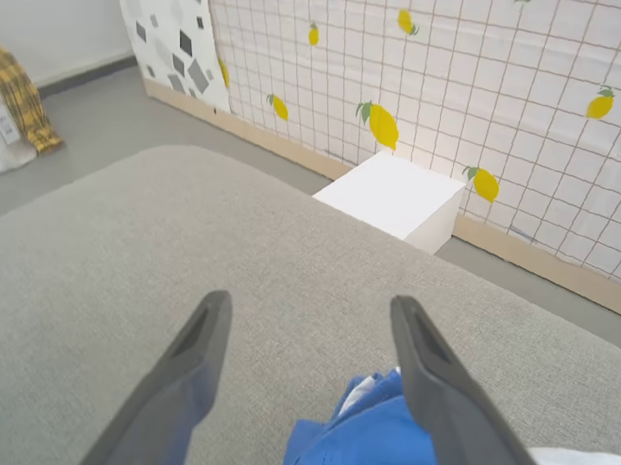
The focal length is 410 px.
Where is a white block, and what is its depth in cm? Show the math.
Position in the image: (392, 193)
Edge pixels: (350, 171), (454, 221)
Span in pixels = sqrt((454 - 350)^2 + (221 - 171)^2) = 115 px
True span ≈ 24.8 cm
Depth = focal length * true span / span in pixels = 410 * 24.8 / 115 = 88.4 cm
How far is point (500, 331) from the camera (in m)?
0.325
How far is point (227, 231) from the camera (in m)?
0.429
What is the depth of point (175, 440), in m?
0.075
